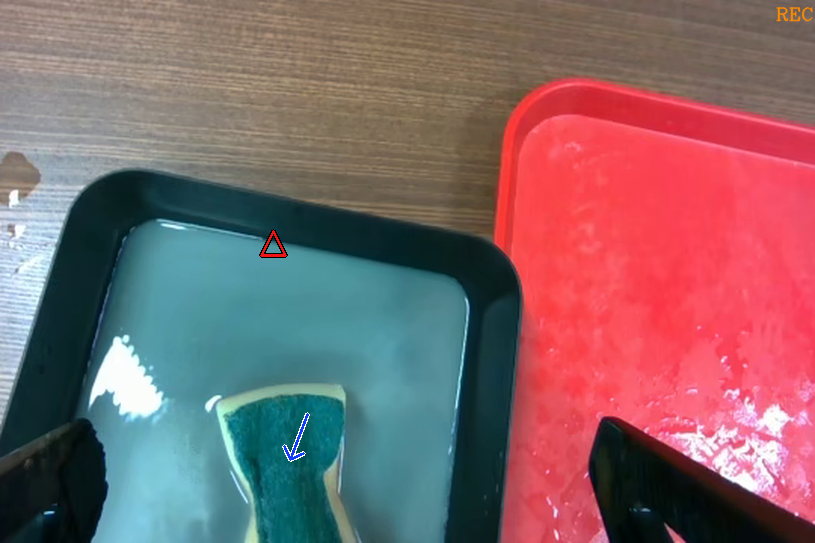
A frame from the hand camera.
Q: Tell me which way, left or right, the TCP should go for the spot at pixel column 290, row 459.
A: Left.
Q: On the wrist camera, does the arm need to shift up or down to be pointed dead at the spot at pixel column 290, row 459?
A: Down.
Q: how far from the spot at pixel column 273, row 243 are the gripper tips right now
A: ~6.1 in.
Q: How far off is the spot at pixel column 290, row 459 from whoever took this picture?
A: ~7.5 in.
